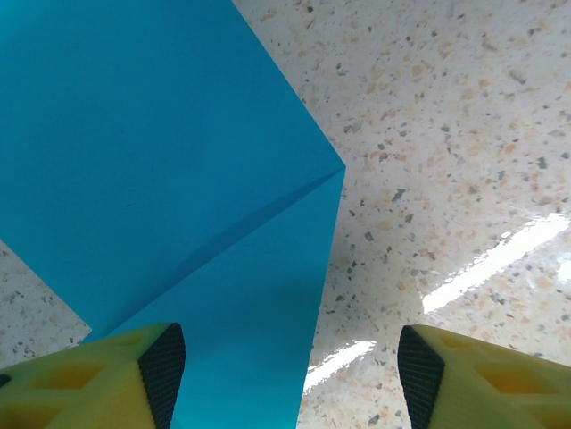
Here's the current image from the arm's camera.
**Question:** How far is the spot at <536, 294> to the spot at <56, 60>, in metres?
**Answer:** 0.196 m.

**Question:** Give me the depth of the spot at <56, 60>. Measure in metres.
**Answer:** 0.131 m.

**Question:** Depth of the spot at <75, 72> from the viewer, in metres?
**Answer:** 0.131 m.

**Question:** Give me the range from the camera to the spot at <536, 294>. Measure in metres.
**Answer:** 0.121 m.

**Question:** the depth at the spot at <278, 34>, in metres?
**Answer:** 0.123 m.

